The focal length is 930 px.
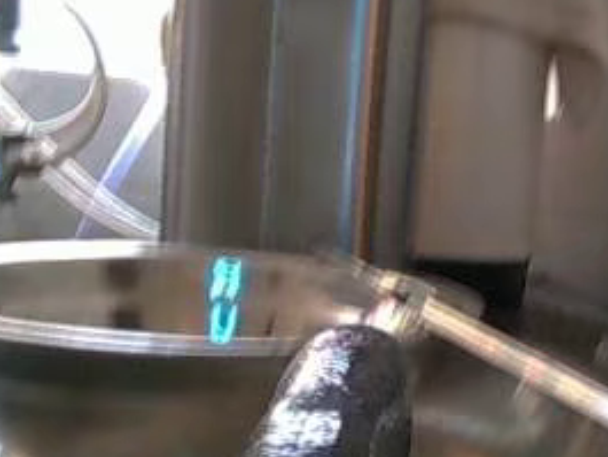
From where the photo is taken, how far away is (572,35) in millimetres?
537

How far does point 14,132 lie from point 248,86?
0.514ft

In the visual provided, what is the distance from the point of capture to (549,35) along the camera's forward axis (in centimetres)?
54.4

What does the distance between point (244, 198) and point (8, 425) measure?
20.4 cm

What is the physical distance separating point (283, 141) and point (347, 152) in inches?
1.09

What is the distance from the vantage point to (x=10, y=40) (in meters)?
0.654

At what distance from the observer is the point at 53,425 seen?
0.203m

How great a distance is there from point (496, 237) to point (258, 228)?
212 millimetres

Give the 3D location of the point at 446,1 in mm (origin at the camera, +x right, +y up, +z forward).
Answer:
(84, 132, 527)

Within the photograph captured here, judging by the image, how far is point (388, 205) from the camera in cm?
41.0

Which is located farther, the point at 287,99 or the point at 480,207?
the point at 480,207

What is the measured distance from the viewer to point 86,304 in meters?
0.273

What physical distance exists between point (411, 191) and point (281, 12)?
99 millimetres

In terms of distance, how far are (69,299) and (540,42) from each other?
375mm

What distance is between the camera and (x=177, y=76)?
411 mm

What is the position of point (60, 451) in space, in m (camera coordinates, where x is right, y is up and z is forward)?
(-0.052, -0.049, 0.205)

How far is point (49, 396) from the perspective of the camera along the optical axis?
19.6 centimetres

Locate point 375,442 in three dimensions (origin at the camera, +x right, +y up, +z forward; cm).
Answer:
(0.6, -1.8, 7.4)

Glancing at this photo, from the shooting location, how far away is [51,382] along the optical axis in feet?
0.631
